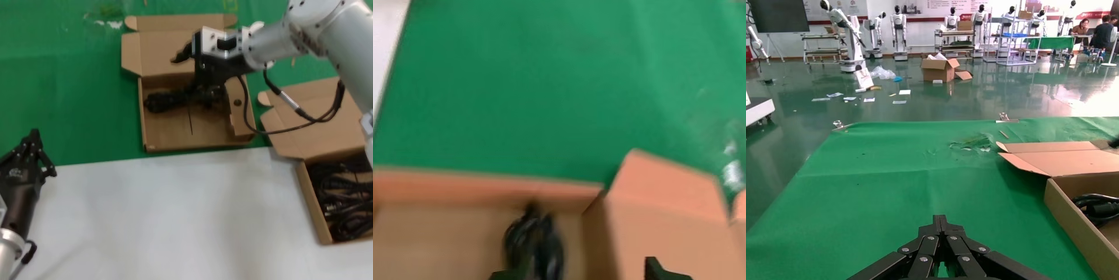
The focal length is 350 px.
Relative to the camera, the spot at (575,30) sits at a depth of 46 cm.
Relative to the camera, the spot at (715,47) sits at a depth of 54 cm.
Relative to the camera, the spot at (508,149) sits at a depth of 34 cm.
